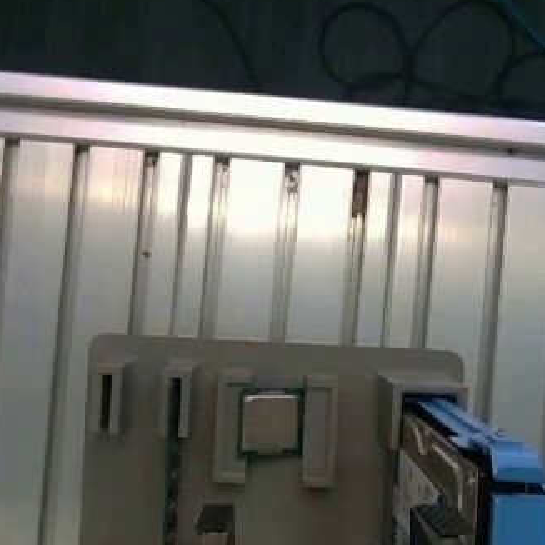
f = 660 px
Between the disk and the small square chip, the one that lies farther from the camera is the small square chip.
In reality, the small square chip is 3.0 cm wide.
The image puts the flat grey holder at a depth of 36.0 cm.
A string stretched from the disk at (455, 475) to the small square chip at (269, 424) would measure 13.3 cm.
